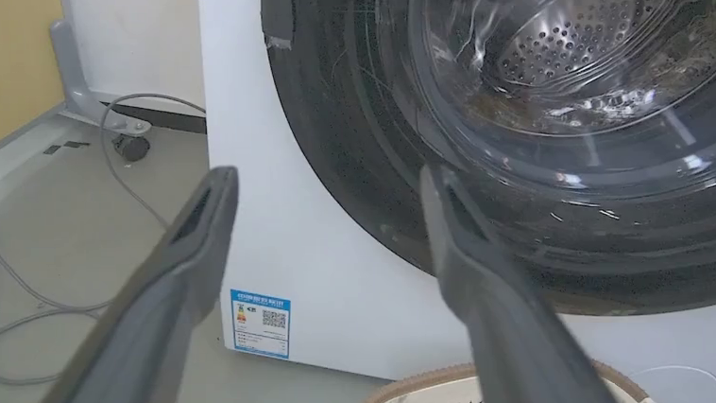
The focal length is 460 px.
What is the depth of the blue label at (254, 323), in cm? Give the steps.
Actual size ≈ 6.8 cm
Edges: (232, 319), (289, 329)
Apparent size = √((289 - 232)² + (329 - 319)²) = 58 px
Depth = focal length × actual size / apparent size = 460 × 6.8 / 58 = 53.9 cm
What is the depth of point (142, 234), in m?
0.778
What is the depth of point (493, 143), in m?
0.400
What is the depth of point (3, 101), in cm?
83.1
